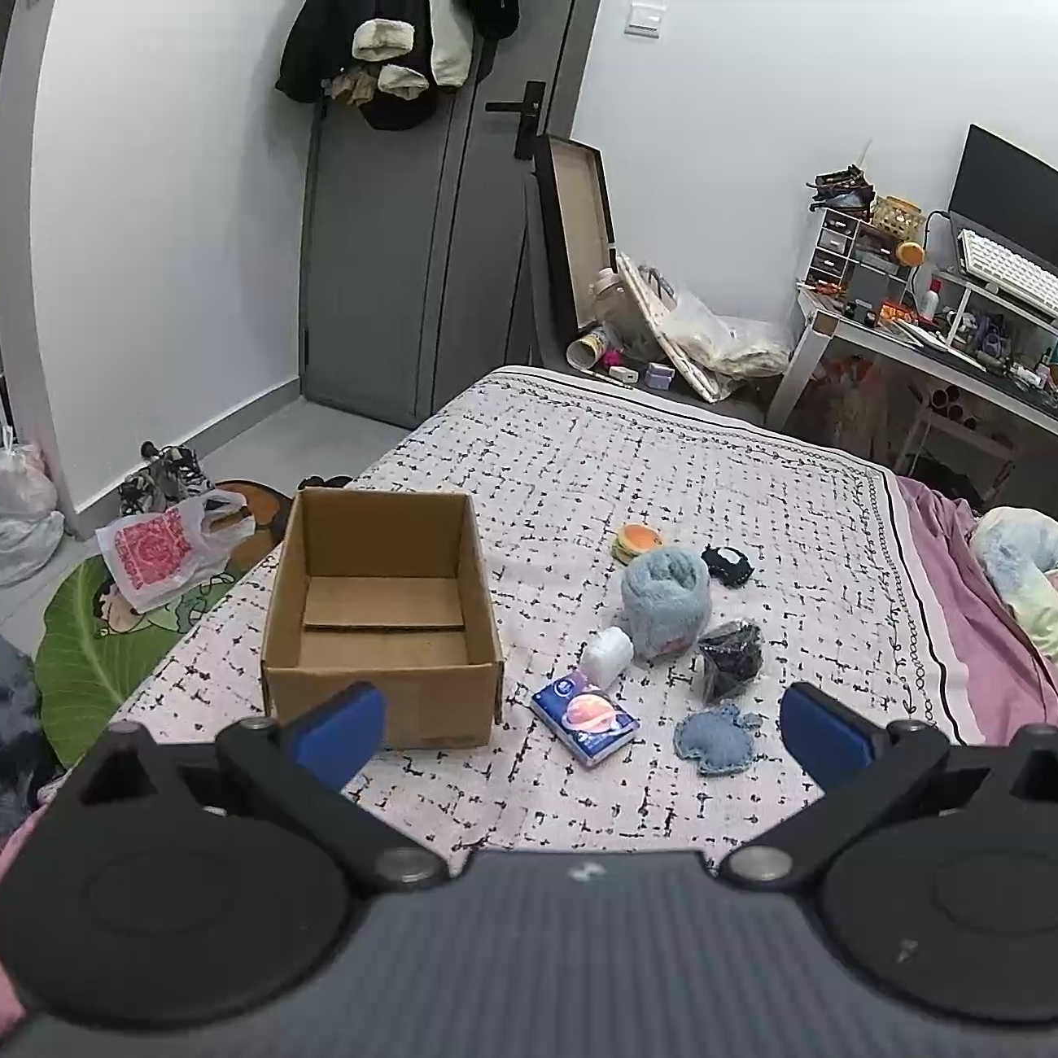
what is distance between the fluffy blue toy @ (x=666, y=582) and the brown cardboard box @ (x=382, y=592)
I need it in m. 0.258 meters.
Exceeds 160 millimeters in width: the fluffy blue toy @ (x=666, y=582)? No.
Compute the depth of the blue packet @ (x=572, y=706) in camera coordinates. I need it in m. 0.458 meters.
